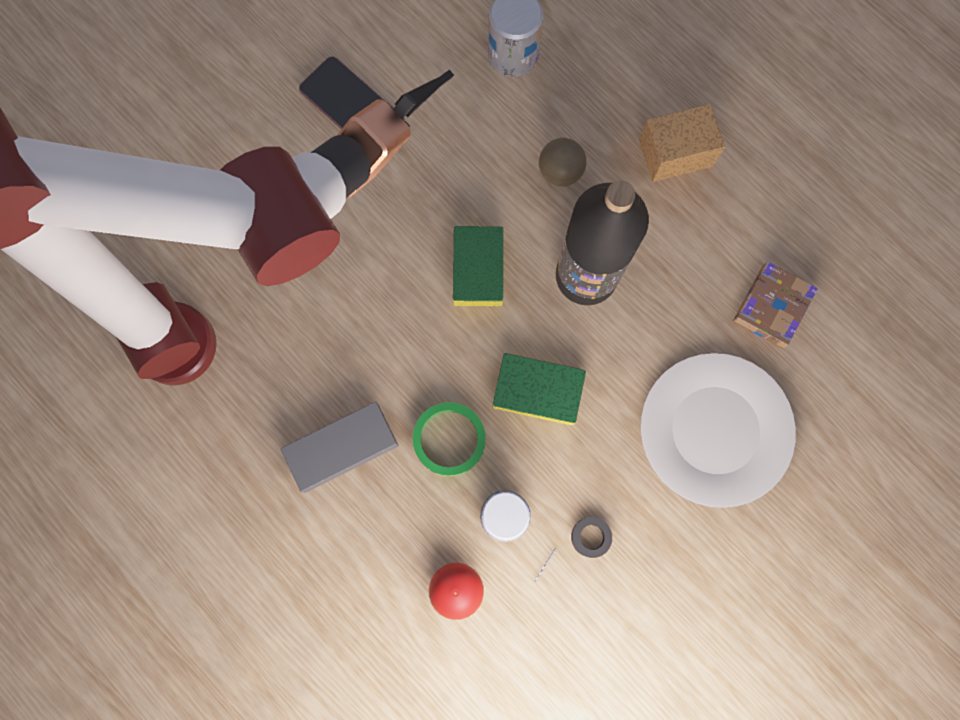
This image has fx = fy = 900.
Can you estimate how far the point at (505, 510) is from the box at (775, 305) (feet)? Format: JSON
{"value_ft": 1.5}
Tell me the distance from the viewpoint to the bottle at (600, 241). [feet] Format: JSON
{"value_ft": 3.3}
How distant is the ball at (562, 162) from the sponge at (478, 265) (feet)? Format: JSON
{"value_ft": 0.6}
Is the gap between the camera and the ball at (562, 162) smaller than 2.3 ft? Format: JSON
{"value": false}
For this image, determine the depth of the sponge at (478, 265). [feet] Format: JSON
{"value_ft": 4.0}
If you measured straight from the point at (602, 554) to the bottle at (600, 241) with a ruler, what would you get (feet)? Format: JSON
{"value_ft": 1.4}
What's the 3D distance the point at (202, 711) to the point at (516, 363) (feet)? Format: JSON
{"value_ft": 2.0}
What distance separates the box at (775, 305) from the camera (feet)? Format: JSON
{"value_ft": 4.0}
